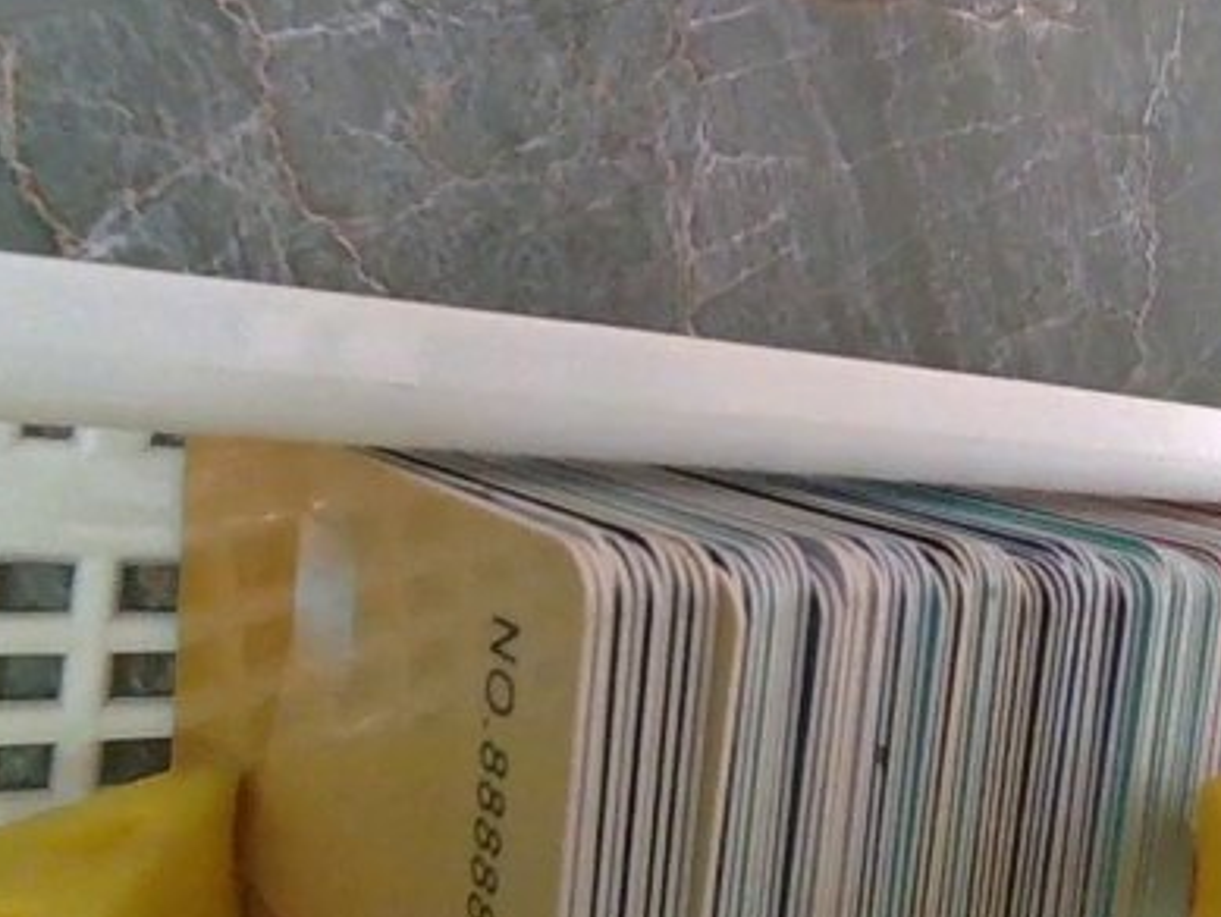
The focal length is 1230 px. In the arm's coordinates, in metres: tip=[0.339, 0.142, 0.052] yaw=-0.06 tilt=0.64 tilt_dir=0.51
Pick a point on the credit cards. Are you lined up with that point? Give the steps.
Credit cards: at (971, 733)
Where the gripper would land if it went straight down: (733, 837)
Gap right in the picture ≈ 0.006 m
Gap up in the picture ≈ 0.013 m
Picture right, in the arm's axes = (cos(yaw), sin(yaw)) = (cos(-0.06), sin(-0.06)) = (0.998, -0.060)
Picture up, in the arm's axes = (-sin(yaw), cos(yaw)) = (0.060, 0.998)
Move = gap right × picture right + gap up × picture up = 0.006 × (0.998, -0.060) + 0.013 × (0.060, 0.998) = (0.007, 0.013) m
New position = tip + move = (0.339, 0.142) + (0.007, 0.013) = (0.346, 0.155) m
Length of the move = √(0.007² + 0.013²) = 0.015 m
Lined up (within 0.02 m)? 0.015 < 0.02, so yes
